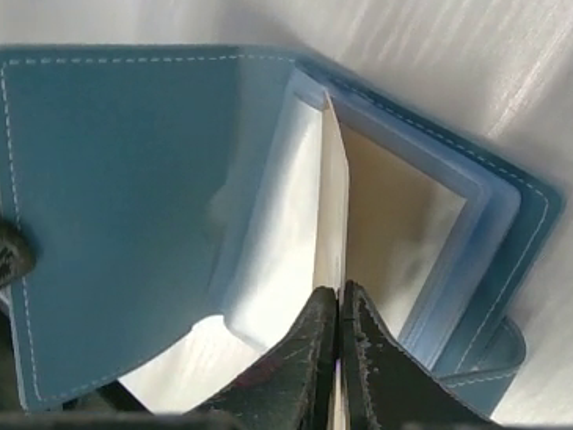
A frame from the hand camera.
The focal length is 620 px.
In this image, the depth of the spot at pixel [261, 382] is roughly 9.0 cm.
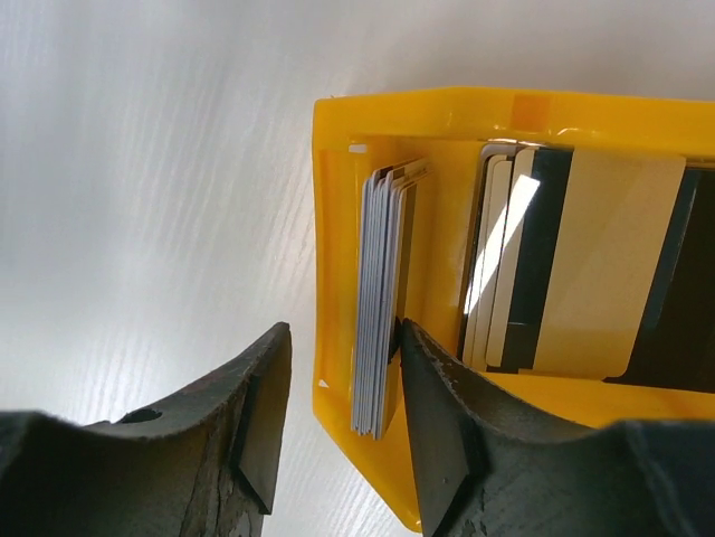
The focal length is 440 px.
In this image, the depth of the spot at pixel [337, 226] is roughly 13.8 cm.
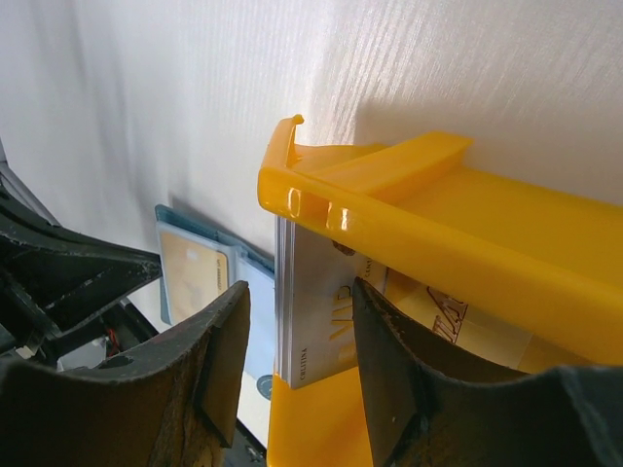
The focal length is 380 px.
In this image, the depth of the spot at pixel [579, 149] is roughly 11.1 cm.
